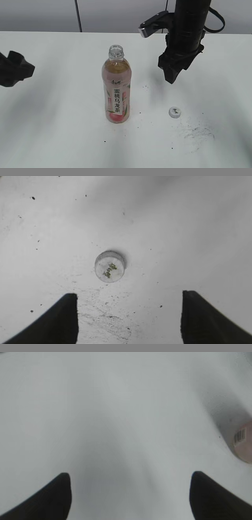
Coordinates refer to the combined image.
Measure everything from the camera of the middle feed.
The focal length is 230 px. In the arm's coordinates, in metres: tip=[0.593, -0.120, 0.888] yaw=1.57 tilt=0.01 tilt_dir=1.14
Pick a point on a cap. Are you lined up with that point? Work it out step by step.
Cap: pixel (109, 266)
Going straight down, the gripper lands at: (127, 238)
Offset right in the image ~ -0.017 m
Offset up in the image ~ -0.024 m
Image right, in the arm's axes = (cos(yaw), sin(yaw)) = (cos(1.57), sin(1.57)) = (0.001, 1.000)
Image up, in the arm's axes = (-sin(yaw), cos(yaw)) = (-1.000, 0.001)
Move = offset right * image right + offset up * image up = -0.017 * (0.001, 1.000) + (-0.024) * (-1.000, 0.001) = (0.024, -0.017) m
Goal = tip + move = (0.593, -0.120) + (0.024, -0.017) = (0.617, -0.137) m
Length of the move = sqrt(0.024**2 + (-0.017)**2) = 0.029 m
Lined up (within 0.02 m)? 0.029 >= 0.02, so no
